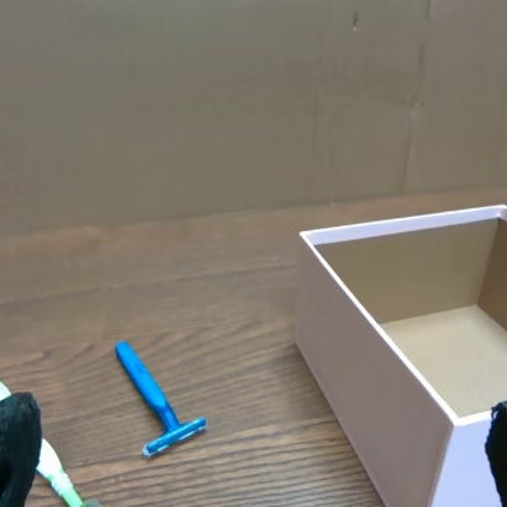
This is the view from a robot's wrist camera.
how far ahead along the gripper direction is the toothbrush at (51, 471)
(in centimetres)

11.3 centimetres ahead.

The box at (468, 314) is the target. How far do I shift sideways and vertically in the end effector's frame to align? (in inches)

The sideways and vertical offset from the gripper's axis to the box at (468, 314) is 7.2 inches right and 6.4 inches down.

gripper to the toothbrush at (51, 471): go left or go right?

The answer is left.

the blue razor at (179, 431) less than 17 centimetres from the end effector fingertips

No.

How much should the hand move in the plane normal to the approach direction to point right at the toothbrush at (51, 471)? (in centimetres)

The gripper should go 12.7 centimetres left and 16.0 centimetres down.

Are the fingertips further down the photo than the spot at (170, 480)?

No.

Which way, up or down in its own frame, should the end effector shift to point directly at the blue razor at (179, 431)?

Move the gripper down.

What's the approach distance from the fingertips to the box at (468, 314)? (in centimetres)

Approximately 28.2 centimetres.

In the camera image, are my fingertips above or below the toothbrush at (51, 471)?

The fingertips appear above the toothbrush at (51, 471) in the camera image.

